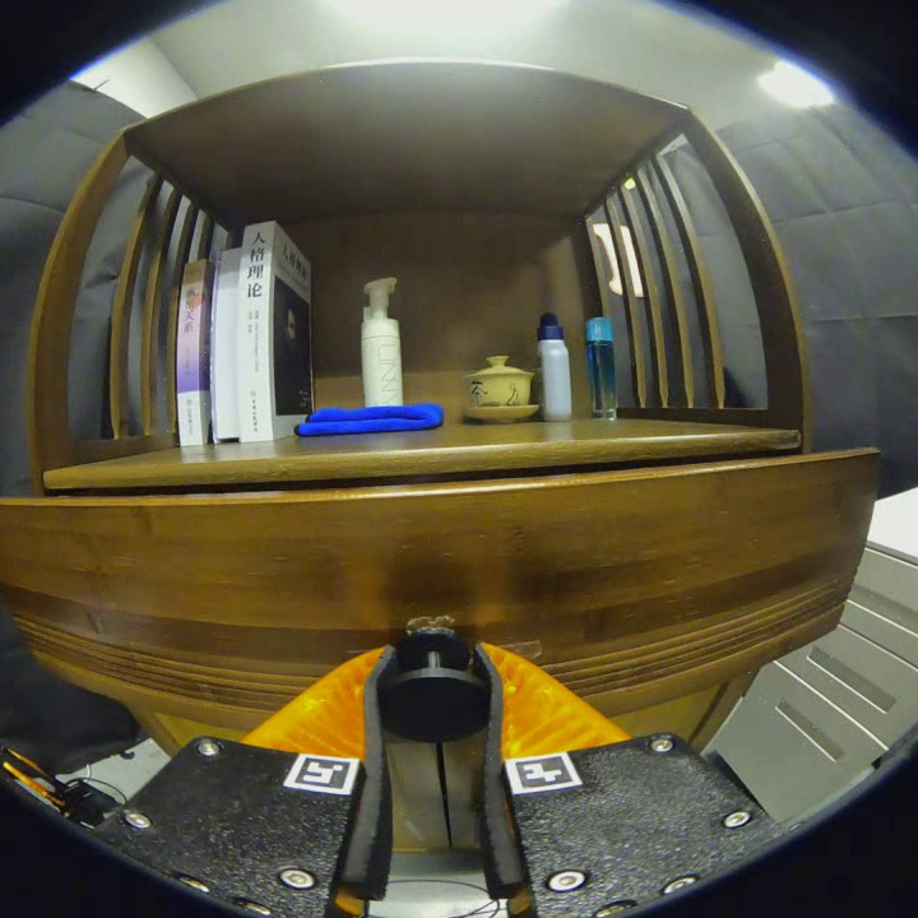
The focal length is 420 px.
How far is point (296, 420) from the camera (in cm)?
44.8
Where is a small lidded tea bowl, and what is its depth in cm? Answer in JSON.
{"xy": [499, 389], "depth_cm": 42.6}
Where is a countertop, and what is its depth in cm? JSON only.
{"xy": [422, 453], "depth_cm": 19.7}
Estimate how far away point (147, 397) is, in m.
0.331
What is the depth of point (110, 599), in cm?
14.8
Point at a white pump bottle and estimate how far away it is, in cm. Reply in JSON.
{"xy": [381, 346], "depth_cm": 42.6}
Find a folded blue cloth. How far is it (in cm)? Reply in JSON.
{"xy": [372, 418], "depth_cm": 39.8}
